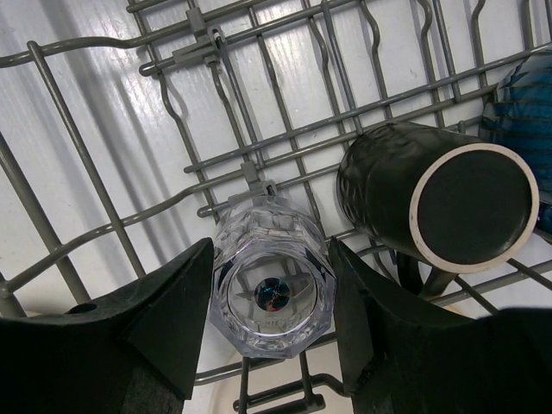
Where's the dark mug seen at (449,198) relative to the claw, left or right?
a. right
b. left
a
